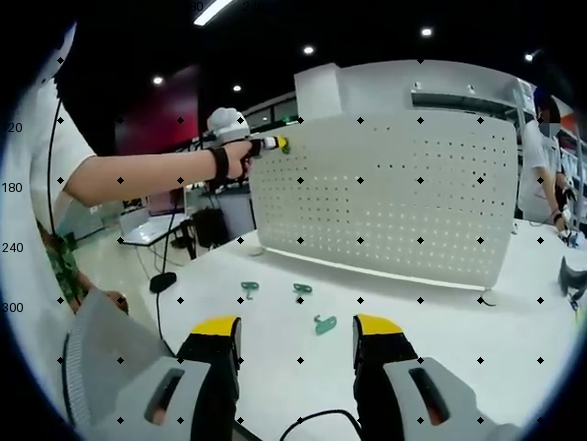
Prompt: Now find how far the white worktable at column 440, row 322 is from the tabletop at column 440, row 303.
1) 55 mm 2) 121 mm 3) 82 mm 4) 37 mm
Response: 1

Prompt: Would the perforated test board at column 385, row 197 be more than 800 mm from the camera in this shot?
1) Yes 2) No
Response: 2

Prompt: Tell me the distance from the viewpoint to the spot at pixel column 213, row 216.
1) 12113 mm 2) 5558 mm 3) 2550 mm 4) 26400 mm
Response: 3

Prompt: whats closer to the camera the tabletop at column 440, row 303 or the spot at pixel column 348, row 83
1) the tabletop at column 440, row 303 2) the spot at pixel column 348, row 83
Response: 1

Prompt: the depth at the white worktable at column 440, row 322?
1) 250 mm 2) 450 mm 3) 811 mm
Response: 1

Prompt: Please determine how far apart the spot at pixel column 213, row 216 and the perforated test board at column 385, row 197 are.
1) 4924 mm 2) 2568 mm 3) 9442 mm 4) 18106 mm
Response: 2

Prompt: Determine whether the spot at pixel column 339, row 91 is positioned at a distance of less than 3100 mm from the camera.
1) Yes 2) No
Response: 1

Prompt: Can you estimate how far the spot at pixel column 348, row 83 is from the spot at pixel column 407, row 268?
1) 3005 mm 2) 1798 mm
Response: 1

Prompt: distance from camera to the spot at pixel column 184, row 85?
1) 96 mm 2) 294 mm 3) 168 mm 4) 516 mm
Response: 4

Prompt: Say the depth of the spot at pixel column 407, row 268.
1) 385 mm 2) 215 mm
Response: 1

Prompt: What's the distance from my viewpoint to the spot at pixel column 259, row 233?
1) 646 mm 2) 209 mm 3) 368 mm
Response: 1

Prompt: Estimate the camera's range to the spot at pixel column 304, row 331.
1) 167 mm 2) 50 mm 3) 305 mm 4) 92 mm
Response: 3

